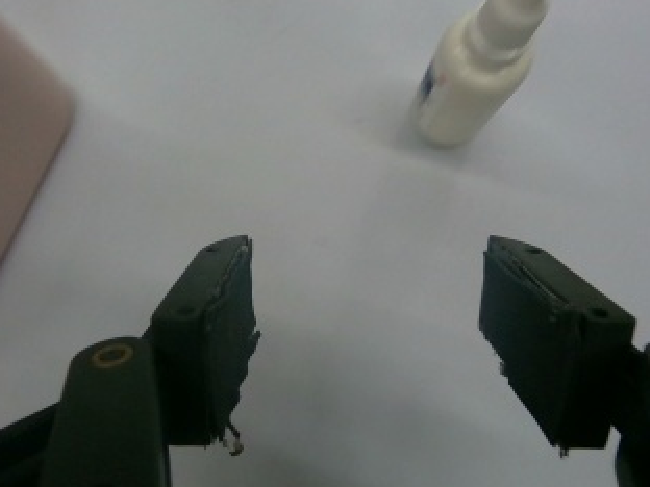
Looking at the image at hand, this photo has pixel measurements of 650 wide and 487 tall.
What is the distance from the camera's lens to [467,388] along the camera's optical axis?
0.18 meters

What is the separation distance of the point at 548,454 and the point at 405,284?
3.39 inches

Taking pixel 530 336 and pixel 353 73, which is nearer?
pixel 530 336

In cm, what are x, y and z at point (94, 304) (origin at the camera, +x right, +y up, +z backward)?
(-9.2, -2.5, -18.2)

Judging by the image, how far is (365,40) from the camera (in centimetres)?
19.8

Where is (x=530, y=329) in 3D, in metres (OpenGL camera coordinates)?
(0.037, -0.015, -0.080)

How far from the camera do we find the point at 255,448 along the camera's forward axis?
175mm

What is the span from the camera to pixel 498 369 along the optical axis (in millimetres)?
179

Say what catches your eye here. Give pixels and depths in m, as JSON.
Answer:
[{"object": "small white bottle", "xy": [471, 75], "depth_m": 0.140}]

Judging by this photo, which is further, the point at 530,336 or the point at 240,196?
the point at 240,196

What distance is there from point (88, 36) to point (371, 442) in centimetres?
20.9

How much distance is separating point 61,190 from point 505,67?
0.574 ft

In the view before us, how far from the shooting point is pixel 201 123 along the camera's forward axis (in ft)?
0.63

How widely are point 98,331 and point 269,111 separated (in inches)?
4.49

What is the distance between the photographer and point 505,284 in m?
0.09

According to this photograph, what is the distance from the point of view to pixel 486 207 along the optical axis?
0.19 m

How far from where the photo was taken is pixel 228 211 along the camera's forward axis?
7.37 inches
